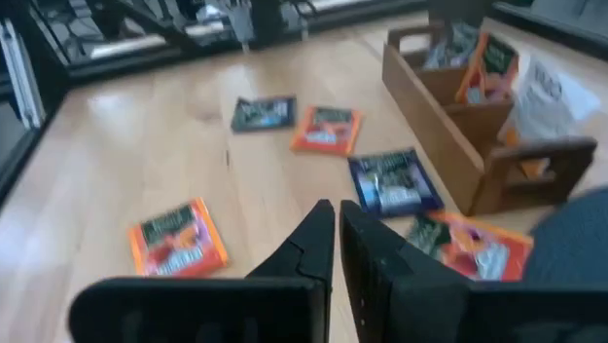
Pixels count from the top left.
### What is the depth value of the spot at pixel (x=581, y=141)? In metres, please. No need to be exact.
0.21

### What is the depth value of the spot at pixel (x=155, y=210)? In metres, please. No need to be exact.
0.29

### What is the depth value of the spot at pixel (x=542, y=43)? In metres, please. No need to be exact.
0.45

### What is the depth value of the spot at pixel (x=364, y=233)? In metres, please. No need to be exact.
0.08

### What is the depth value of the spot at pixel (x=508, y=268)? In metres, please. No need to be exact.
0.21

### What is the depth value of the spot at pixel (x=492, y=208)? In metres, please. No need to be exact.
0.24

